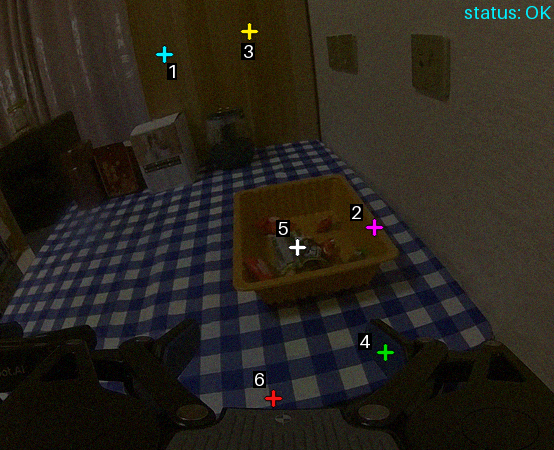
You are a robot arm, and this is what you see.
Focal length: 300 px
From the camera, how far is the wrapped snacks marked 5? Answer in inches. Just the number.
19.3

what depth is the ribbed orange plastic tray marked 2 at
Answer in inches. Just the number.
17.1

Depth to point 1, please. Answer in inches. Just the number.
29.6

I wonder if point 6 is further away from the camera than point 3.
No.

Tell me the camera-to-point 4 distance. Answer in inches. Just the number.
4.1

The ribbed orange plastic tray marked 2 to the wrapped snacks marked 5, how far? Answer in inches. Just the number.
4.9

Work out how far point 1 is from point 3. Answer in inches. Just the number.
9.9

